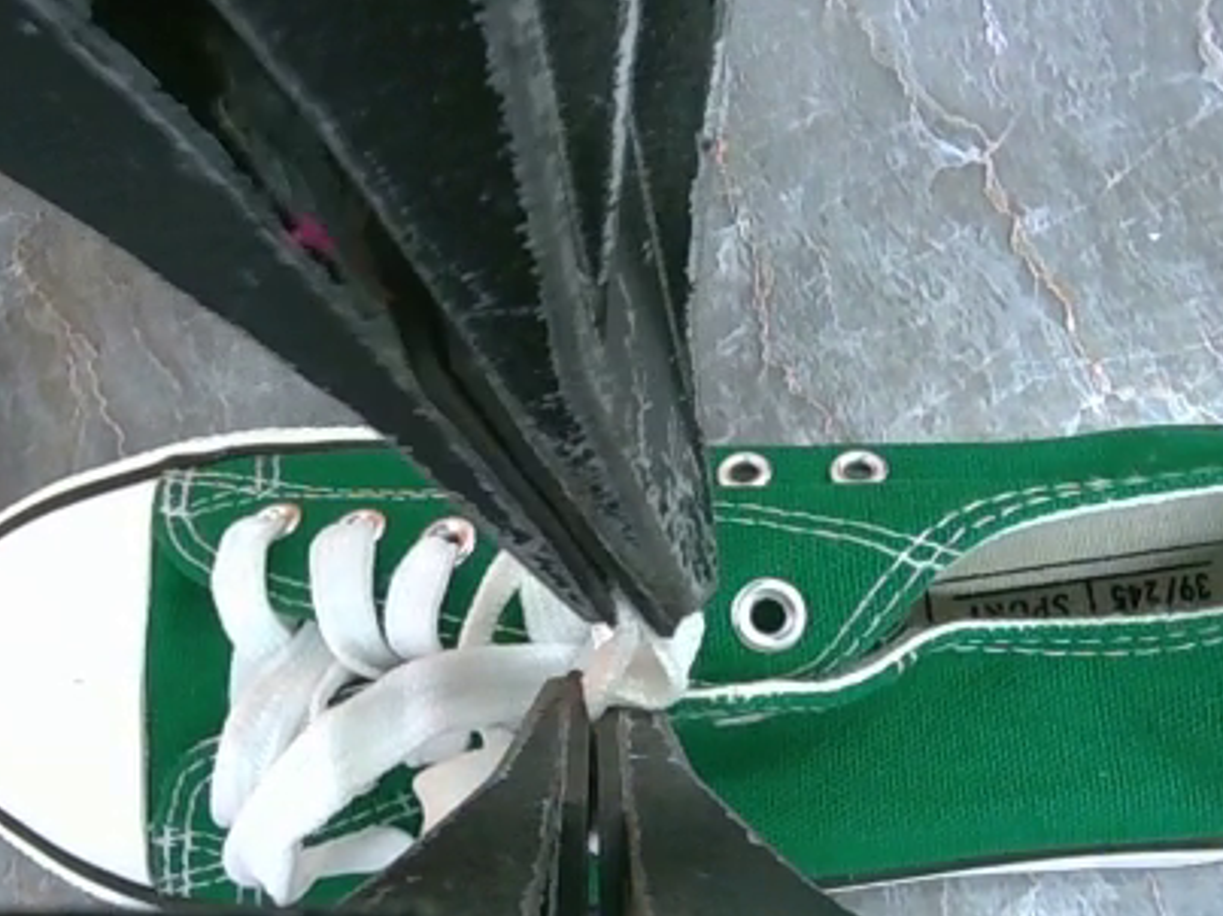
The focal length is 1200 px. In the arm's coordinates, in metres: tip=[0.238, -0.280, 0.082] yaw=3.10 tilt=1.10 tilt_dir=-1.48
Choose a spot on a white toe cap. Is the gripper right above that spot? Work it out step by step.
White toe cap: at (31, 659)
Where the gripper would land: (706, 733)
Offset right in the picture ≈ -0.108 m
Offset up in the picture ≈ 0.013 m
Picture right, in the arm's axes = (cos(yaw), sin(yaw)) = (cos(3.10), sin(3.10)) = (-0.999, 0.042)
Picture up, in the arm's axes = (-sin(yaw), cos(yaw)) = (-0.042, -0.999)
Move = offset right × picture right + offset up × picture up = -0.108 × (-0.999, 0.042) + 0.013 × (-0.042, -0.999) = (0.107, -0.018) m
Target = tip + move = (0.238, -0.280) + (0.107, -0.018) = (0.345, -0.298) m
Distance to move = √(0.107² + (-0.018)²) = 0.109 m
Lined up (within 0.02 m)? 0.109 ≥ 0.02, so no
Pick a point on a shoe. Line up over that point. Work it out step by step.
Shoe: at (1172, 644)
Where the gripper would land: (706, 733)
Offset right in the picture ≈ 0.072 m
Offset up in the picture ≈ 0.008 m
Picture right, in the arm's axes = (cos(yaw), sin(yaw)) = (cos(3.10), sin(3.10)) = (-0.999, 0.042)
Picture up, in the arm's axes = (-sin(yaw), cos(yaw)) = (-0.042, -0.999)
Move = offset right × picture right + offset up × picture up = 0.072 × (-0.999, 0.042) + 0.008 × (-0.042, -0.999) = (-0.072, -0.005) m
Target = tip + move = (0.238, -0.280) + (-0.072, -0.005) = (0.166, -0.285) m
Distance to move = √((-0.072)² + (-0.005)²) = 0.072 m
Already lined up (within 0.02 m)? 0.072 ≥ 0.02, so no
